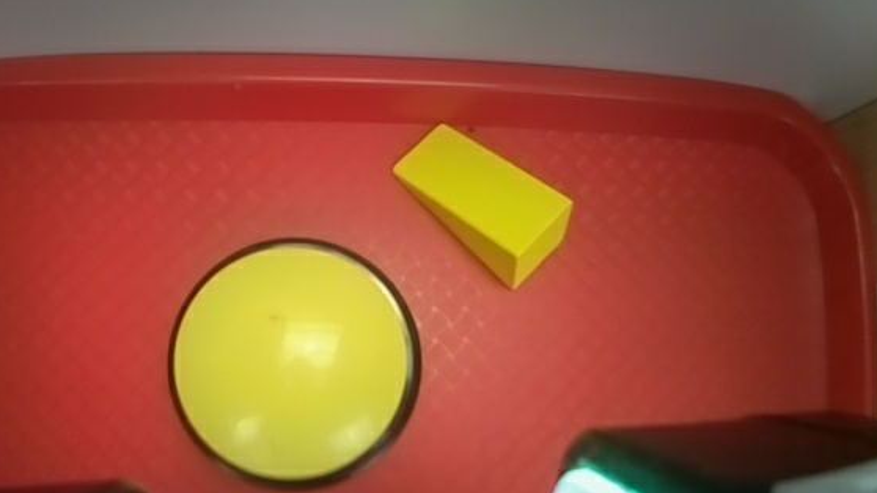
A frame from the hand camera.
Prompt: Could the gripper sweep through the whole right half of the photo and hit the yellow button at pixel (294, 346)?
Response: No.

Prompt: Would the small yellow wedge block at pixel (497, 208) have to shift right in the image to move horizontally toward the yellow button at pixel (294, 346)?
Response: No.

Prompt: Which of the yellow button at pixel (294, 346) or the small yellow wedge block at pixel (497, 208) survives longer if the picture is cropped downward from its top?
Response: The yellow button.

